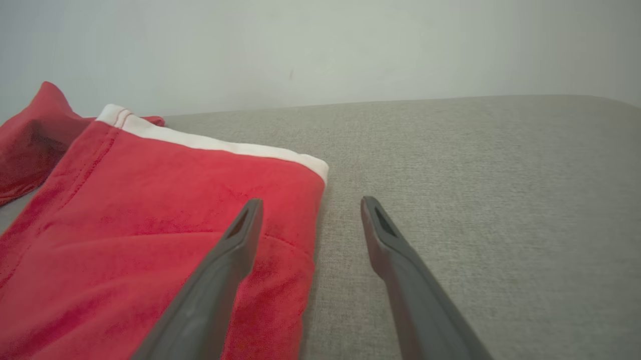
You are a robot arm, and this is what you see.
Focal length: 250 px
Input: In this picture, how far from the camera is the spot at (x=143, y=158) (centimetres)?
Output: About 15 cm from the camera.
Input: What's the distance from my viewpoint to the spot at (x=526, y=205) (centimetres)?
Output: Around 16 cm.
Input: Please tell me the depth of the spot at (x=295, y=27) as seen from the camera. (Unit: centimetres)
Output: Close to 41 cm.
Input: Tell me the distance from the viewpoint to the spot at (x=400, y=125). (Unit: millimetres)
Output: Estimated at 260 mm.
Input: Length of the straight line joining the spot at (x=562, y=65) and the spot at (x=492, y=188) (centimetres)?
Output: About 40 cm apart.
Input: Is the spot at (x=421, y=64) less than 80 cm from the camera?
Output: Yep
